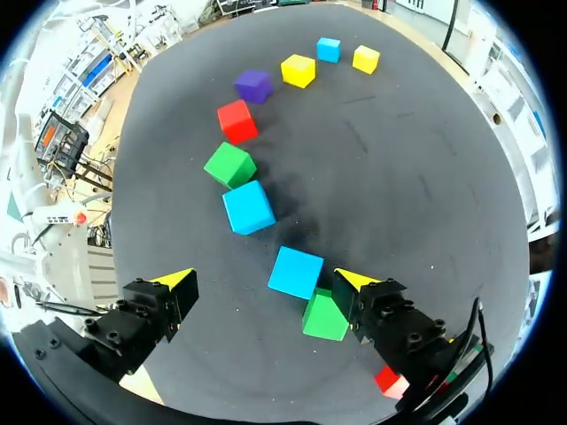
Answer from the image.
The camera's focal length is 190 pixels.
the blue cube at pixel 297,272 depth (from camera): 114 mm
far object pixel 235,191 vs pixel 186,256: pixel 186,256
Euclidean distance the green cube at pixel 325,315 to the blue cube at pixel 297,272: 37 mm
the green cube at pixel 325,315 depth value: 104 mm
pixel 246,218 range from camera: 130 mm
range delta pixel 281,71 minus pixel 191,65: -52 mm
